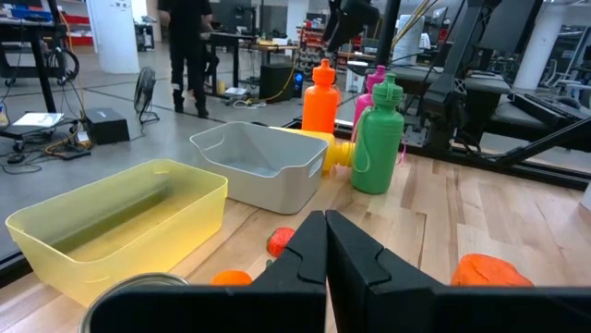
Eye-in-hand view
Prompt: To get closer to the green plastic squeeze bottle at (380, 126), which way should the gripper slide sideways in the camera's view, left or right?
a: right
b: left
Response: a

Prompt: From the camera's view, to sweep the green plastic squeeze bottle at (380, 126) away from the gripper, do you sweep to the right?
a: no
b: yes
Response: b

